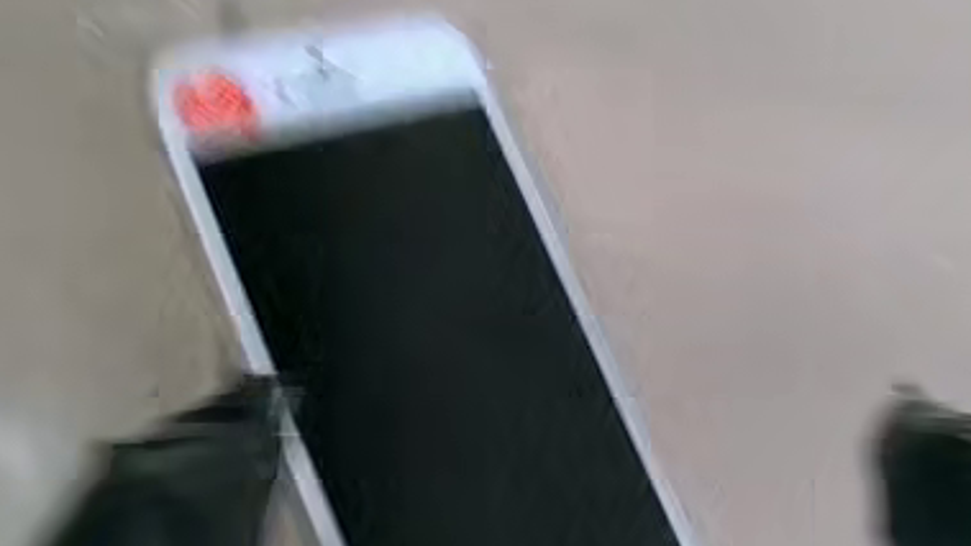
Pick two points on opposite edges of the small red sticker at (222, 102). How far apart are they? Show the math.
True span ≈ 1.2 cm
Opposite edges: (174, 101), (254, 104)
Span in the image = √((254 − 174)² + (104 − 101)²) = 80 px
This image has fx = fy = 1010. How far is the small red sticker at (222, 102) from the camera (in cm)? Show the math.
Depth = focal length × true span ÷ span in the image = 1010 × 1.2 ÷ 80 = 15.2 cm
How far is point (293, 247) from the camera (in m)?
0.15
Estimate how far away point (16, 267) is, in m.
0.14
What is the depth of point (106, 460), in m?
0.08
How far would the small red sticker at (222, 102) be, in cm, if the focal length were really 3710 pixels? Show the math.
Depth = focal length × true span ÷ span in the image = 3710 × 1.2 ÷ 80 = 55.6 cm
